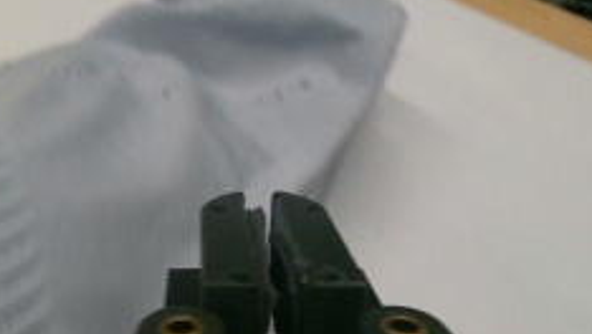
1. Is the camera closer to the spot at x=542, y=135 than to the spot at x=21, y=304?
No.
2. Not the pixel distance, the real one: how far is the spot at x=21, y=304 from the spot at x=550, y=67? In inches, please. No need to be exact.
12 inches.
3. Which one's further back, the spot at x=550, y=67 or the spot at x=570, y=39?
The spot at x=570, y=39.
